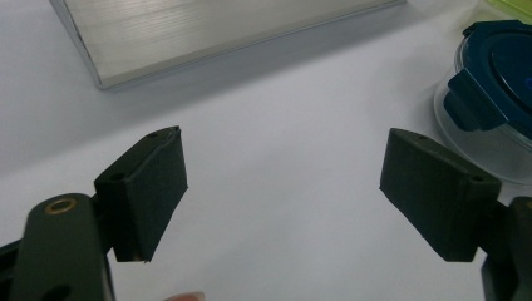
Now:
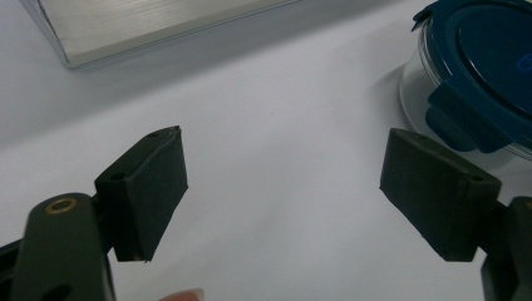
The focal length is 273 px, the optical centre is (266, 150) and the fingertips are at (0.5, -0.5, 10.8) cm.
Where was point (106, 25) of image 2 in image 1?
[135, 51]
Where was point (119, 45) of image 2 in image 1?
[147, 69]
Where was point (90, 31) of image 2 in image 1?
[122, 56]
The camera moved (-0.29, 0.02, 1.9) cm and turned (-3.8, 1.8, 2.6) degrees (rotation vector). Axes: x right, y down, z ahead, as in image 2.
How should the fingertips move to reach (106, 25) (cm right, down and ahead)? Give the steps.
Same point in image 1: (135, 51)
Lens distortion: small
With the camera's turn undone = (135, 51) rotated by (3.8, -1.8, -2.6) degrees = (116, 35)
Parallax in x = 116 - 106 = 10 px
Pixels from centre = 116 - 266 = -150 px
Depth = (focal length * move right - pixels from centre * move ahead) / parallax = (273 * (-0.29) - (-150) * 1.9) / 10 = (-79.17 - (-285)) / 10 = 205.83 / 10 = 20.6 cm
Right of the camera = (x - centre x) * depth / focal length = (106 - 266) * 20.6 / 273 = -12.1 cm
Down from the camera = (y - centre y) * depth / focal length = (25 - 150) * 20.6 / 273 = -9.4 cm
Offset = (right, down, depth) - fingertips = (-12.1, -9.4, 20.6) - (0.5, -0.5, 10.8) = (-12.6, -8.9, 9.8) cm
Between the fingers? no
